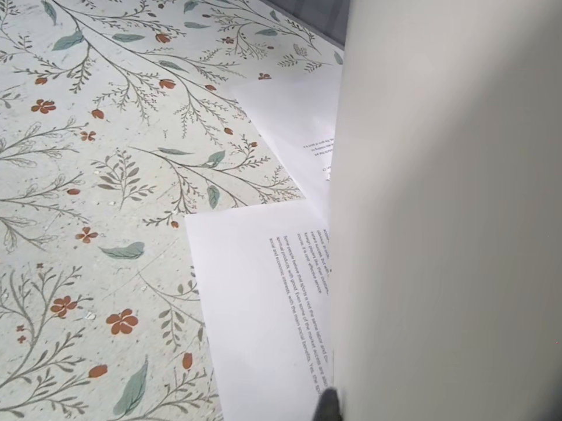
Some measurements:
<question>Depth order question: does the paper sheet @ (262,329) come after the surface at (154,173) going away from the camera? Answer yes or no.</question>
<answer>No</answer>
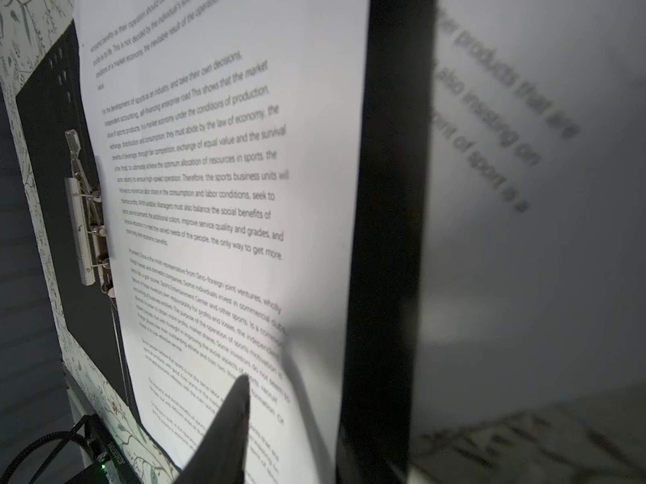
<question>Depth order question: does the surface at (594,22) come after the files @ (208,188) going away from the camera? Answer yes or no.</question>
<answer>No</answer>
